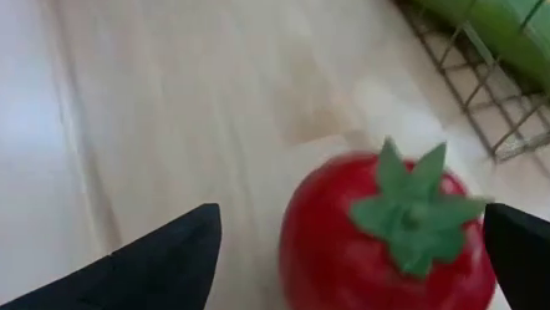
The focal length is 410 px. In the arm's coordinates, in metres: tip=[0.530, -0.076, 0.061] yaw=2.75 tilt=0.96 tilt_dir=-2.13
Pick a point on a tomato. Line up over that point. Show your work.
Tomato: at (387, 260)
Where the gripper would land: (362, 225)
Gap right in the image ≈ 0.006 m
Gap up in the image ≈ -0.009 m
Image right, in the arm's axes = (cos(yaw), sin(yaw)) = (cos(2.75), sin(2.75)) = (-0.924, 0.382)
Image up, in the arm's axes = (-sin(yaw), cos(yaw)) = (-0.382, -0.924)
Move = gap right · image right + gap up · image up = 0.006 · (-0.924, 0.382) + (-0.009) · (-0.382, -0.924) = (-0.002, 0.011) m
New position = tip + move = (0.530, -0.076) + (-0.002, 0.011) = (0.528, -0.065) m
Length of the move = √((-0.002)² + 0.011²) = 0.011 m
Already lined up (within 0.02 m)? 0.011 < 0.02, so yes
